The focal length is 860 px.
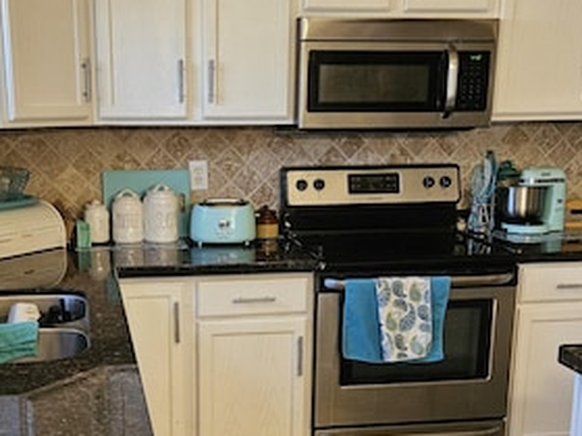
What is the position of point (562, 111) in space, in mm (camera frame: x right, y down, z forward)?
(1099, -424, 3705)

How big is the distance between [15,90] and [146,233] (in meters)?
0.80

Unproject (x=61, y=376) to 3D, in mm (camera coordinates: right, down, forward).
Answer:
(-506, 349, 1848)

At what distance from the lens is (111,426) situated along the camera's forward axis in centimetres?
156

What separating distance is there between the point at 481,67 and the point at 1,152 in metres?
1.95

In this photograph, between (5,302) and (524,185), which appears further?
(524,185)

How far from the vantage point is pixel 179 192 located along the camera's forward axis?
12.1 ft

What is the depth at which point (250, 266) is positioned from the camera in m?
3.16

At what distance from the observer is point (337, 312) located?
3.20 m

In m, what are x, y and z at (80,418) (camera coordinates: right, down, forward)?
(-0.40, 0.38, 1.60)

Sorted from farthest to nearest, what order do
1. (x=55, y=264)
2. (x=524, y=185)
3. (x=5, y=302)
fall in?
1. (x=524, y=185)
2. (x=55, y=264)
3. (x=5, y=302)

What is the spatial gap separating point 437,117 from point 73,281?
1.59 metres

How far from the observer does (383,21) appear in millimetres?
3459

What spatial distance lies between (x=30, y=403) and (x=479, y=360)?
210cm

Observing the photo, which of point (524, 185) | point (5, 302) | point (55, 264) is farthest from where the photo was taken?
point (524, 185)

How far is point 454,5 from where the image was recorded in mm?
3529

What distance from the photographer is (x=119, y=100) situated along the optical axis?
3344 millimetres

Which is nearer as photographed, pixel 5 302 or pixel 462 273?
pixel 5 302

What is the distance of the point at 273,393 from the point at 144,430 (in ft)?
5.74

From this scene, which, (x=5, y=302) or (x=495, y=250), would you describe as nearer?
(x=5, y=302)

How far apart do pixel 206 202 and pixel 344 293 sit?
28.7 inches

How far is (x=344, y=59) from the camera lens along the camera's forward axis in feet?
11.3

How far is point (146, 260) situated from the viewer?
10.5ft
